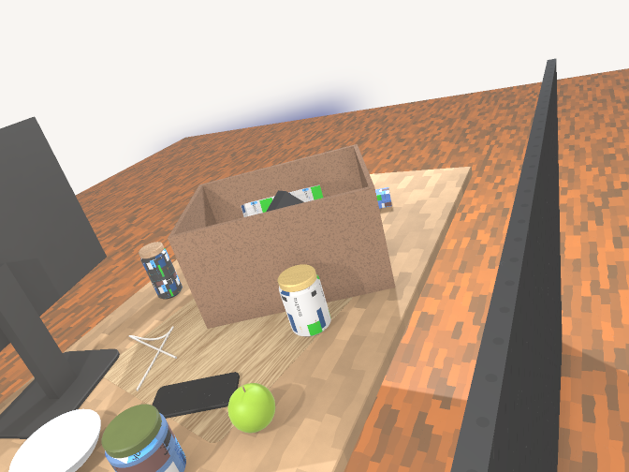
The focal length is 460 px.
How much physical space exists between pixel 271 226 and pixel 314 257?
10.5 centimetres

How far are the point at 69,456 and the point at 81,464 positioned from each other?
0.195ft

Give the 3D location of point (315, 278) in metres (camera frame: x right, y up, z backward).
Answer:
(0.002, -0.077, -0.820)

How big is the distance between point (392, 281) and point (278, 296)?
23.1cm

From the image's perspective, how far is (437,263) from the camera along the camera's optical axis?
2.157m

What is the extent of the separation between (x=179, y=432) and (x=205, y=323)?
26.5 centimetres

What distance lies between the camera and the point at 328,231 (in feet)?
2.832

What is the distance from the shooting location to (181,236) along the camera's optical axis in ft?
2.822

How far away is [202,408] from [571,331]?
135.9 centimetres

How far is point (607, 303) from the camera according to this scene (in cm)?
166.2

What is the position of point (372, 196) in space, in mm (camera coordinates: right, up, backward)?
(104, 72, -834)

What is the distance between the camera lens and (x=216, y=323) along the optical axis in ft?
3.118

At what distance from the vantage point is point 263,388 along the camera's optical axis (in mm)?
679

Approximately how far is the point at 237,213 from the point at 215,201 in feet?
0.198

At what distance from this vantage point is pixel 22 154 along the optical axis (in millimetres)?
872

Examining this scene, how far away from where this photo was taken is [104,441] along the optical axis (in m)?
0.596

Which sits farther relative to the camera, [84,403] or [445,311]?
[445,311]

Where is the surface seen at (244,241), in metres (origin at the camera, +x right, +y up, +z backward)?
(-0.134, -0.010, -0.868)

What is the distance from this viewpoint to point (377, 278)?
0.911 m
